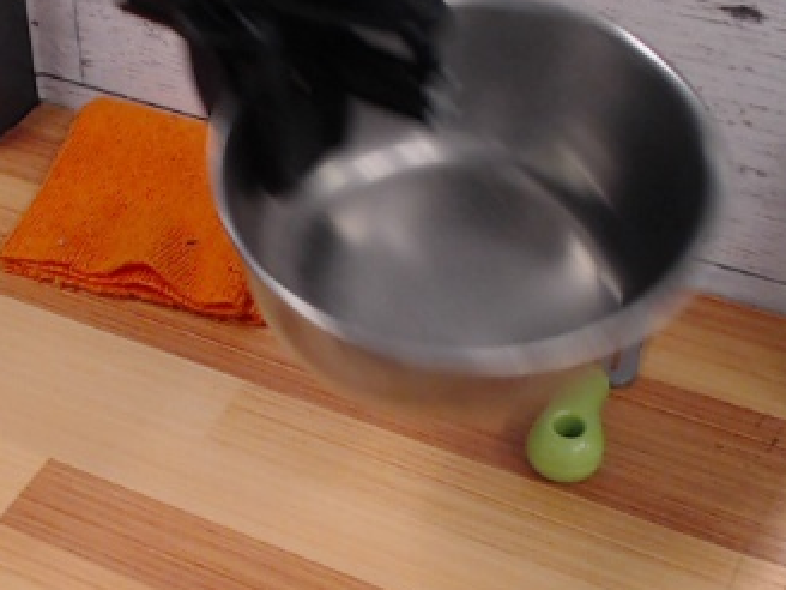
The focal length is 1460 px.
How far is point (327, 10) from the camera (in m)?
0.33
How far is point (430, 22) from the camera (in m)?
0.33
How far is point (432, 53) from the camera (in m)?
0.33
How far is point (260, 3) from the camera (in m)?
0.34
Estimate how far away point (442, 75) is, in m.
0.34
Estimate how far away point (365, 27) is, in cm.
33.0
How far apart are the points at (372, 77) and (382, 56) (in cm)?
0.7
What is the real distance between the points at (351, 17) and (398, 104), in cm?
2.6
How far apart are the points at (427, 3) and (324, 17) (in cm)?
2.4
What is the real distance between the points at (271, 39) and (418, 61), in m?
0.04
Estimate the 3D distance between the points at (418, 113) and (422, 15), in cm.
2.5
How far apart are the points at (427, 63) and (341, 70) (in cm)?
2.5
